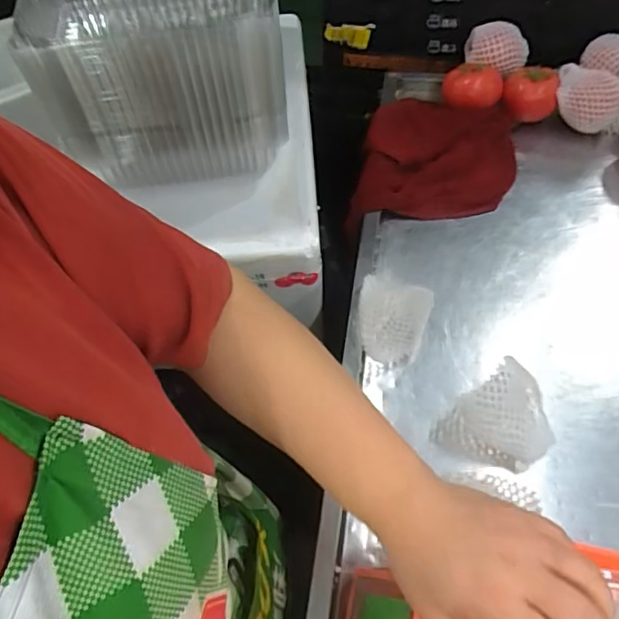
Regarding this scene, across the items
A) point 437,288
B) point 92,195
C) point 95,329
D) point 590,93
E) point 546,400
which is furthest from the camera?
point 590,93

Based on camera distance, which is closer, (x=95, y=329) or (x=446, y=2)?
(x=95, y=329)

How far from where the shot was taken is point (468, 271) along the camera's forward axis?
2.360 ft

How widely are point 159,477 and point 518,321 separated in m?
0.541

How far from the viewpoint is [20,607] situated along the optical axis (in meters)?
0.192

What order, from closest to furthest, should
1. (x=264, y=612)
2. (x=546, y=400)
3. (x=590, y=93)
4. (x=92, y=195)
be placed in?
(x=92, y=195) < (x=264, y=612) < (x=546, y=400) < (x=590, y=93)

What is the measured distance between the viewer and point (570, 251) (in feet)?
2.403

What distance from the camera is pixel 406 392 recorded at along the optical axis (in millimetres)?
632

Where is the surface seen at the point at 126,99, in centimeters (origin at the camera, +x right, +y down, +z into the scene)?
(-20.7, -23.7, 60.7)

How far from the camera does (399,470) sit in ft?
1.143

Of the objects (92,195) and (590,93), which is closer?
(92,195)

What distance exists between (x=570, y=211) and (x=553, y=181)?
60mm

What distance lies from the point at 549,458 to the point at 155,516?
18.69 inches

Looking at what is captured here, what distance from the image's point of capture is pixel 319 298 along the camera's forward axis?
2.403 feet

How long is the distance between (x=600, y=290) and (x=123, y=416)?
25.11 inches

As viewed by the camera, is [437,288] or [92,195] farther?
[437,288]

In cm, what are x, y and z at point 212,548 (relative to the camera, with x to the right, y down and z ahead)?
(-5.0, 12.2, 27.7)

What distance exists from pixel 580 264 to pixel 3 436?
0.702 meters

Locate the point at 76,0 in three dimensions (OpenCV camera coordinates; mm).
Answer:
(-283, -375, 650)

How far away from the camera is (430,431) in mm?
608

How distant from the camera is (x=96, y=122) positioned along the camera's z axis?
2.035ft

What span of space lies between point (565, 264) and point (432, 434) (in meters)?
0.300

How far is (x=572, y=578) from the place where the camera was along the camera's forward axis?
0.309 m
